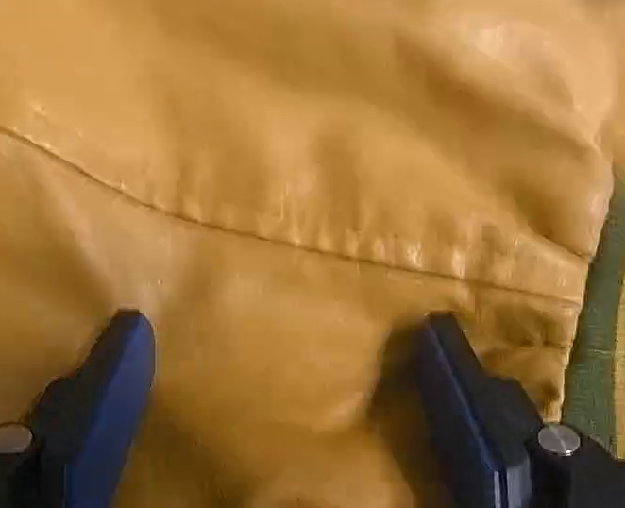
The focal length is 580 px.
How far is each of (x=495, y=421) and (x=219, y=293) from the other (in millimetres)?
57

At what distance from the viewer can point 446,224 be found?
0.389ft

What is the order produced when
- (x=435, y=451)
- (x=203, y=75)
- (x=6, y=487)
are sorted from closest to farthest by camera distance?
(x=6, y=487) < (x=435, y=451) < (x=203, y=75)

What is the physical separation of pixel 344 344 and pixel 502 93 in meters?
0.067

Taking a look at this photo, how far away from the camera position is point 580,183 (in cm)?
12.1

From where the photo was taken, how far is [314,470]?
99 mm

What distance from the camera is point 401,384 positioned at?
113 millimetres

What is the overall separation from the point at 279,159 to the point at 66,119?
46 mm

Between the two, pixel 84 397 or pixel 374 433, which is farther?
pixel 374 433

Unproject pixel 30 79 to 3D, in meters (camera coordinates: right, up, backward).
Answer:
(-0.062, 0.037, -0.114)

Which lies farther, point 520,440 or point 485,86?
point 485,86

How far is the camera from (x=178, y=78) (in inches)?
4.90

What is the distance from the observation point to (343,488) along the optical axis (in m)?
0.098

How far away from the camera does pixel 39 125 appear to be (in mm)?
111

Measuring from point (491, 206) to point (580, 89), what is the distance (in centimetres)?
5.4

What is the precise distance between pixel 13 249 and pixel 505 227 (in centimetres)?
10.1

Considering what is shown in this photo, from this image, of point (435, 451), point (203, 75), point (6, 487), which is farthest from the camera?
point (203, 75)

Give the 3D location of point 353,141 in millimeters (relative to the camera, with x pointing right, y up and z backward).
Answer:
(9, 24, -124)

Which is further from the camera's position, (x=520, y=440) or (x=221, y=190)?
(x=221, y=190)

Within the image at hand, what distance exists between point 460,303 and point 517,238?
18 mm

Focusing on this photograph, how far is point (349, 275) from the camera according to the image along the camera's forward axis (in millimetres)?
116

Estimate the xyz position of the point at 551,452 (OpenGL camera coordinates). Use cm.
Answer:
(3.4, -2.9, -7.6)

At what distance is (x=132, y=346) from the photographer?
0.320 ft
